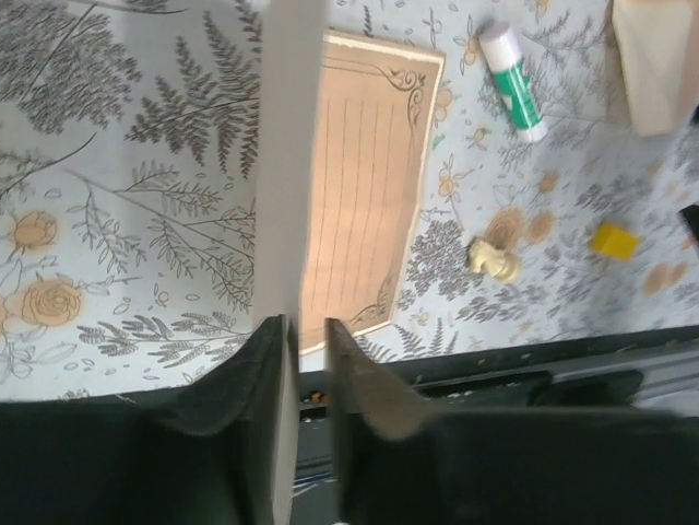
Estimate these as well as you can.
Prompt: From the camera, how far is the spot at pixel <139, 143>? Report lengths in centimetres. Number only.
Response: 22.3

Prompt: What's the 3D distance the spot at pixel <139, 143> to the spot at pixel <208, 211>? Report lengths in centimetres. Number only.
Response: 5.0

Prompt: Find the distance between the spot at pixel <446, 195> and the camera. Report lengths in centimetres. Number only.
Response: 33.7

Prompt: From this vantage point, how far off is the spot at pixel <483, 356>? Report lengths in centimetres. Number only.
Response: 43.8

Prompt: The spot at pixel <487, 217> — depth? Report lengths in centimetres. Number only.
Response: 36.6

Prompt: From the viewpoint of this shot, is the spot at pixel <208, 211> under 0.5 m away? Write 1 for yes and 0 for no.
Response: 1

